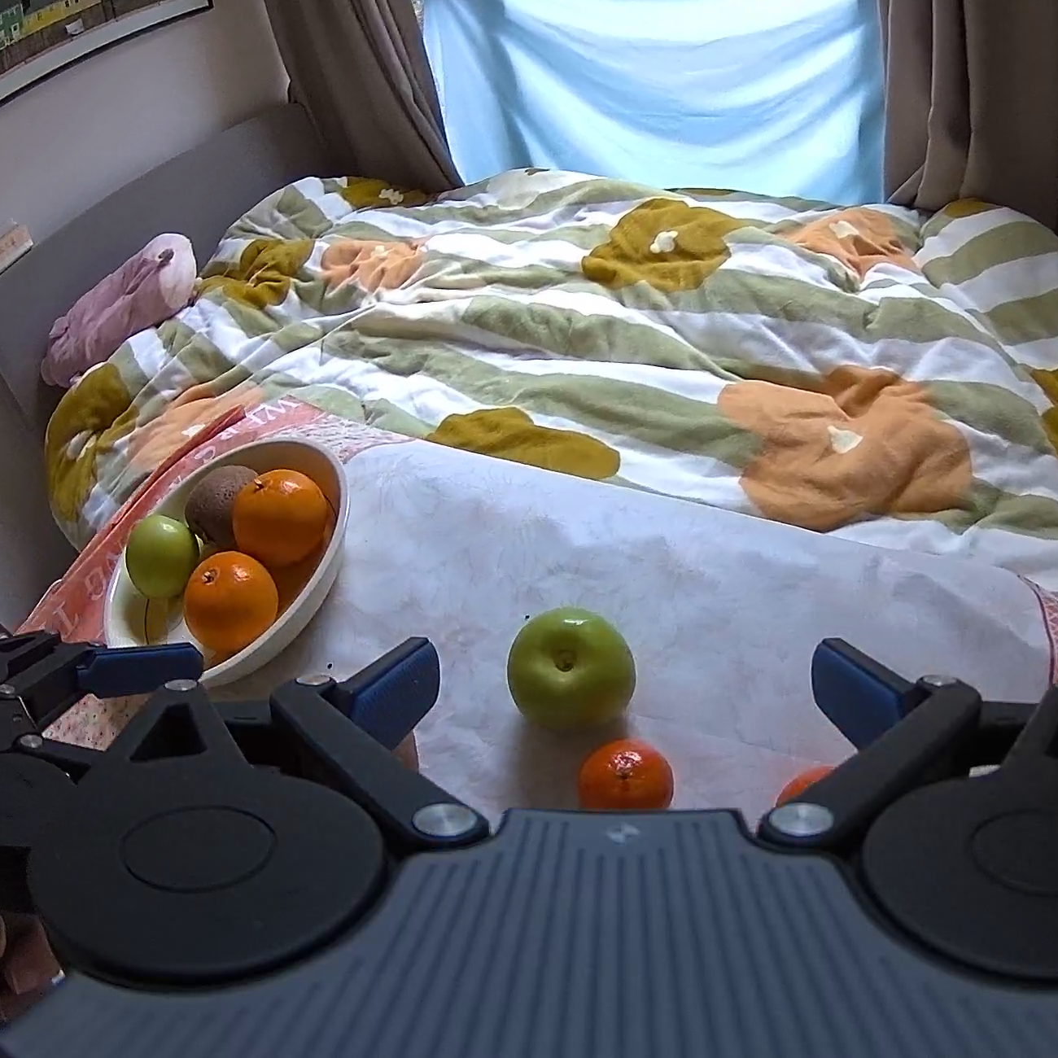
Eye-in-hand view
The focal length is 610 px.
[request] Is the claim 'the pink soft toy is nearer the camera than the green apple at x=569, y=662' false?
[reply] yes
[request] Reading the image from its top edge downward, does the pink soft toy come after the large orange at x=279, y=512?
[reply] no
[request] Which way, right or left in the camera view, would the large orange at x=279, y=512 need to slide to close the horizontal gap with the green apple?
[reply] right
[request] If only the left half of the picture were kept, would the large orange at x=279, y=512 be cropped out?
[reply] no
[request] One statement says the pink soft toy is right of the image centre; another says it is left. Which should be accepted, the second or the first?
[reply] the second
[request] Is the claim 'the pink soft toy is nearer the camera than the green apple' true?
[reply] no
